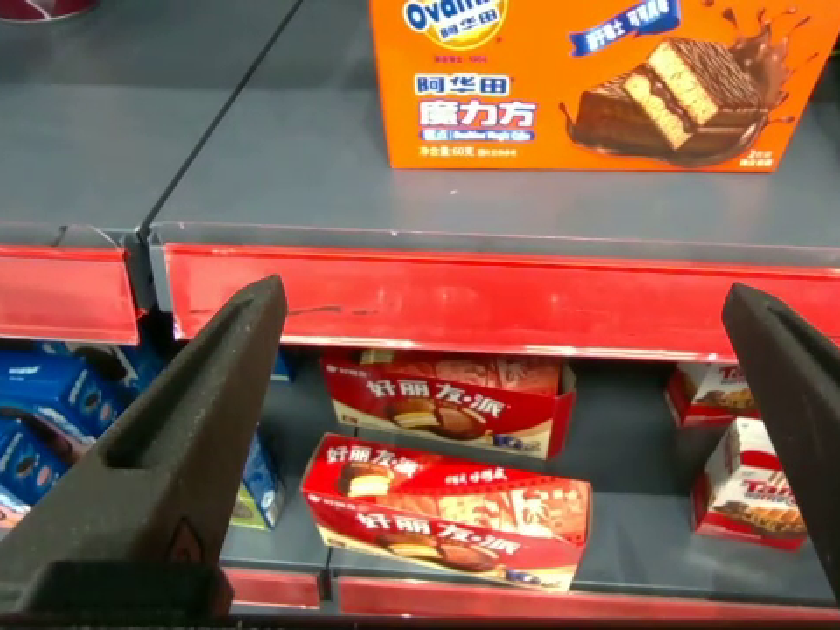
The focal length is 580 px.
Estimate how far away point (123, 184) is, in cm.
26.0
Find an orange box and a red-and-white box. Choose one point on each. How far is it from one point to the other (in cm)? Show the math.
Orange box: pixel (562, 84), depth ~ 23.6 cm
Red-and-white box: pixel (483, 522), depth ~ 47.5 cm
Gap across the image ~ 26.8 cm
Depth gap = 47.5 - 23.6 = 23.9 cm
Straight-line distance = sqrt(gap across the image**2 + depth gap**2) = sqrt(26.8**2 + 23.9**2) = 35.9 cm
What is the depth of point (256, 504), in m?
0.56
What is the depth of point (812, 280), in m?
0.23
